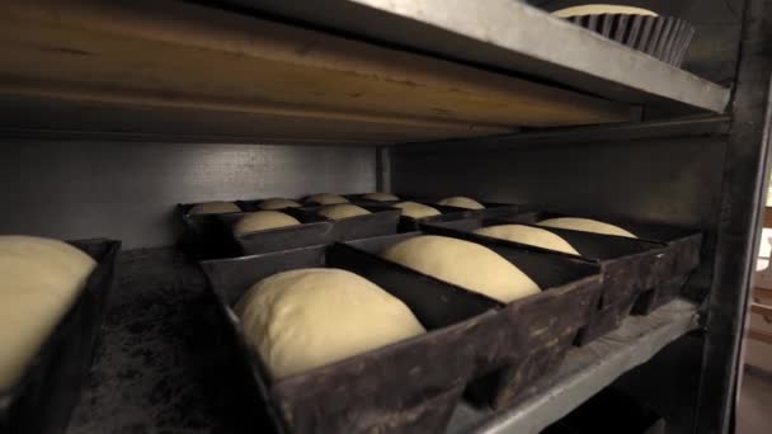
Can you tell how far the raw bread dough at pixel [320, 319] is from the camera? Use a full sentence.
From where the picture was taken, the raw bread dough at pixel [320, 319] is about 30.3 cm away.
